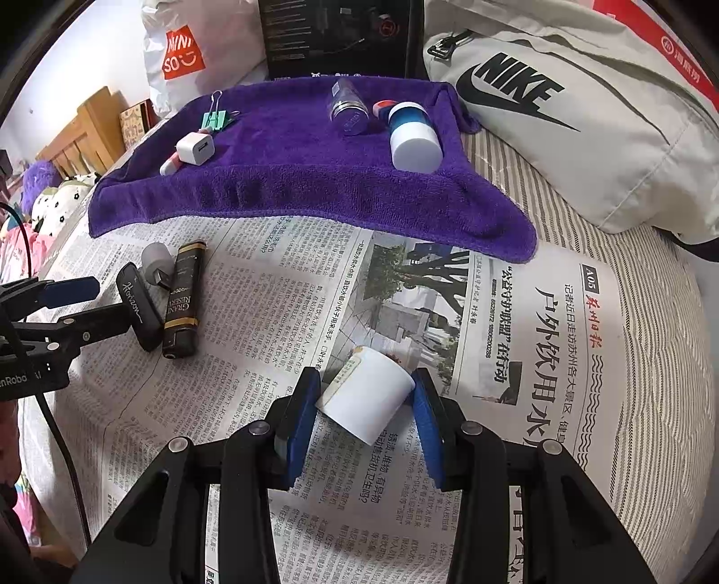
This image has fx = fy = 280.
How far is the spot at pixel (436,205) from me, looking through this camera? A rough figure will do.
14 cm

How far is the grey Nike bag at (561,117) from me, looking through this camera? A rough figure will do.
14 cm

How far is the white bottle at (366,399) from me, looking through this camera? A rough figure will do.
10 cm

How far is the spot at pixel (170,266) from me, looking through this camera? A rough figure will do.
14 cm

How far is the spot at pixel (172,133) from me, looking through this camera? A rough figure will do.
22 cm

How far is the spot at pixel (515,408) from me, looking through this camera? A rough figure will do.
11 cm

